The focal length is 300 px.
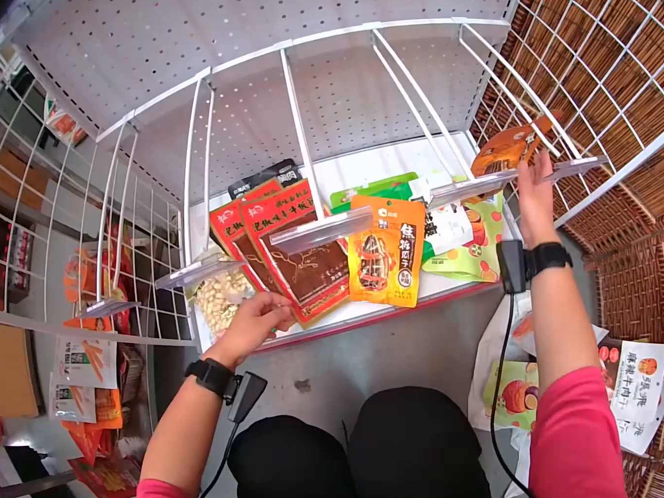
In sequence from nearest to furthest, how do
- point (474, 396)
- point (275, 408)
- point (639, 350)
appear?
point (639, 350), point (474, 396), point (275, 408)

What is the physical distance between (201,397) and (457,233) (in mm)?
481

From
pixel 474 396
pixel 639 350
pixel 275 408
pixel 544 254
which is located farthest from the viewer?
pixel 275 408

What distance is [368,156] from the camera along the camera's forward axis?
2.077 feet

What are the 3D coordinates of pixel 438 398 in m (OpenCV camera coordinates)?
(0.135, 0.200, 0.346)

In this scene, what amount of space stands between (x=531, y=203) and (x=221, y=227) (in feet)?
1.65

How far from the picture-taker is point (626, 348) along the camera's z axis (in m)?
0.37

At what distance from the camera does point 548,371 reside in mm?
247

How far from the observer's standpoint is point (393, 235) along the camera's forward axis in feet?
1.71

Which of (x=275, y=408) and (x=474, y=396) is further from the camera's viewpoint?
(x=275, y=408)

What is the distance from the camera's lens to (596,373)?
0.19m

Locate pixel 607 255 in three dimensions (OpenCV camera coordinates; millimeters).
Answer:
(694, 8, 526)

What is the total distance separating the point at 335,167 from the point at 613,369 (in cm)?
74.1

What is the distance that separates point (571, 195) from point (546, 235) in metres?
0.36

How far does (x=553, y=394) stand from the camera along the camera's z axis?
215 millimetres

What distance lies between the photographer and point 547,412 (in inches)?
8.08

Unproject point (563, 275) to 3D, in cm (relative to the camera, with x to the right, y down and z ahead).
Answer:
(27.2, 2.9, 27.9)

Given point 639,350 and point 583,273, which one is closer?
point 639,350

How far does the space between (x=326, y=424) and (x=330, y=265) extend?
0.41 metres

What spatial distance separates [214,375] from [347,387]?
0.42 meters

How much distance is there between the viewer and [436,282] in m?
0.53

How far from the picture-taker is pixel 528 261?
1.043 feet

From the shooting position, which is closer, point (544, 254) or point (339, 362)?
point (544, 254)
